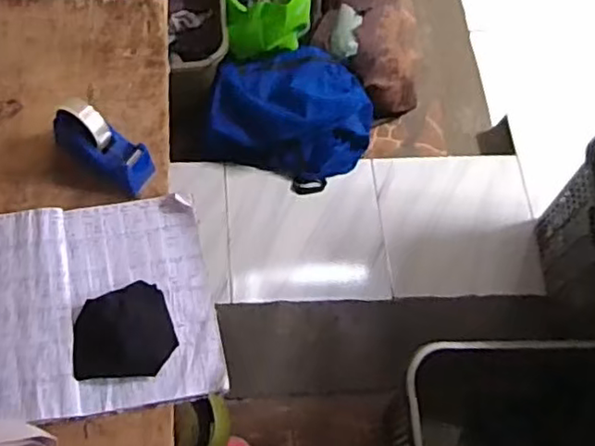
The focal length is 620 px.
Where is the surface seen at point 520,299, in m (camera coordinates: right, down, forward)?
(0.464, 0.163, 1.407)

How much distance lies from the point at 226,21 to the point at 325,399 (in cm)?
93.6

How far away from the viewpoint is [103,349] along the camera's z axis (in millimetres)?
833

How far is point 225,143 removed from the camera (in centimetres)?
163.1

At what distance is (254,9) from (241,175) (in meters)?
0.417

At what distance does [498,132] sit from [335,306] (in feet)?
2.527

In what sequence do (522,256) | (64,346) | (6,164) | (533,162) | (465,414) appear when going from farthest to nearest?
1. (533,162)
2. (522,256)
3. (465,414)
4. (6,164)
5. (64,346)

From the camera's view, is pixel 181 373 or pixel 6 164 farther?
pixel 6 164

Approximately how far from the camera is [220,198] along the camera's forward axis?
63.34 inches

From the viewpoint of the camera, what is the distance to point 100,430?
0.812 m

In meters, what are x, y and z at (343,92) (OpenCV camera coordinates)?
(0.109, -0.327, 1.594)

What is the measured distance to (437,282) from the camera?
1671mm

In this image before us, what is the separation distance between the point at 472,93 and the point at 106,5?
1256mm

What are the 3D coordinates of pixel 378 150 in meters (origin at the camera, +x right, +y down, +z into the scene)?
(0.226, -0.209, 1.852)

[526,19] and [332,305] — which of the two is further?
[526,19]

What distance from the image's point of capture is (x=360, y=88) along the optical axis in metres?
1.624

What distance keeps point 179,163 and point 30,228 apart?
0.780m

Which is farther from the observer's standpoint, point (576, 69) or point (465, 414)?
point (576, 69)

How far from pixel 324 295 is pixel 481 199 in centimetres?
51.8

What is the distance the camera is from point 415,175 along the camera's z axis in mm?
1737

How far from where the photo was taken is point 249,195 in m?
1.632

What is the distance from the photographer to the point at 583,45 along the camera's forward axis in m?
1.998

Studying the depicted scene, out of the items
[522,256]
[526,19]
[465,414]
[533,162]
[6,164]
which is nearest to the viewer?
[6,164]
